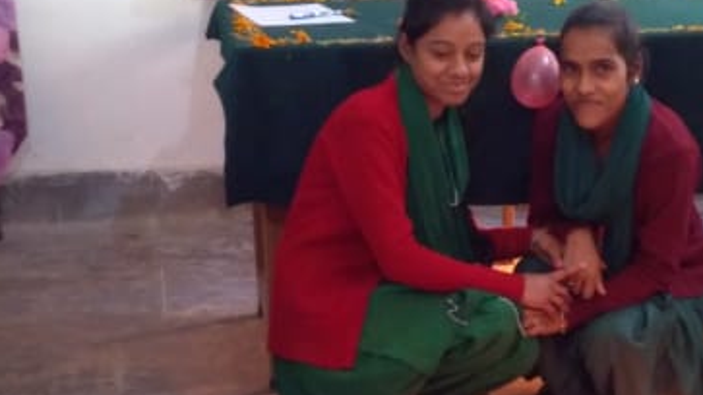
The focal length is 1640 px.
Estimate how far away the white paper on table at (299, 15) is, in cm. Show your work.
Edge pixels: (238, 16), (344, 14)
Actual span ≈ 25.0 cm
Span in the image = √((344 − 238)² + (16 − 14)²) = 106 px
Depth = focal length × actual span ÷ span in the image = 1640 × 25.0 ÷ 106 = 386.8 cm
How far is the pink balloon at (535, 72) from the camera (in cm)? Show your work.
Edge pixels: (537, 42), (536, 110)
Actual span ≈ 14.3 cm
Span in the image = √((537 − 536)² + (110 − 42)²) = 68 px
Depth = focal length × actual span ÷ span in the image = 1640 × 14.3 ÷ 68 = 344.9 cm
